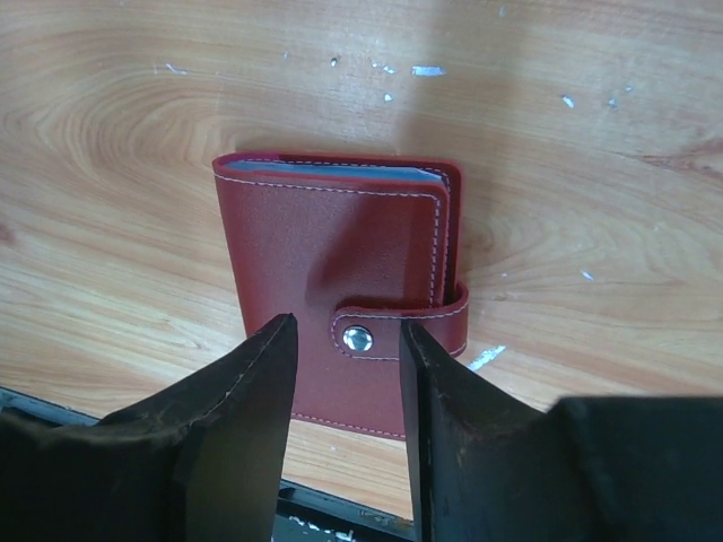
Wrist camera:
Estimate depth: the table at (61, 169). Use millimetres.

184 millimetres, roughly.

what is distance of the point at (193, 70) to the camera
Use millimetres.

Roughly 149 millimetres.

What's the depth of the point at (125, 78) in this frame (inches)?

Roughly 6.2 inches.

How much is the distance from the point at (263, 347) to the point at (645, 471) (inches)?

Looks like 3.6 inches.

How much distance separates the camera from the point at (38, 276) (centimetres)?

About 22.0 centimetres.

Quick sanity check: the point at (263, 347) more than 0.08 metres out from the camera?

yes

